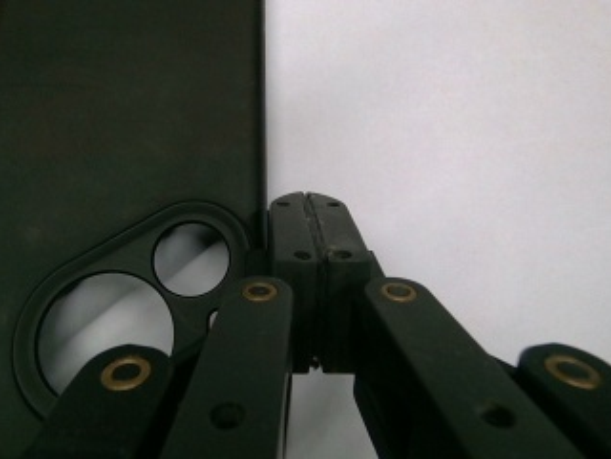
Which is closer to where the photo was taken from, point (403, 188) or point (62, 96)?
point (62, 96)
which is nearer, point (275, 261) or point (527, 310)
point (275, 261)
distance camera point (8, 243)
Use cm.
approx. 8.7 cm
How far into the scene is point (337, 46), counting from the camera? Use cm.
approx. 13.8 cm
What's the camera depth reading for point (201, 308)? Use cm.
approx. 8.5 cm
Next, the distance between point (201, 308) and point (337, 46). Use cm.
approx. 9.9 cm
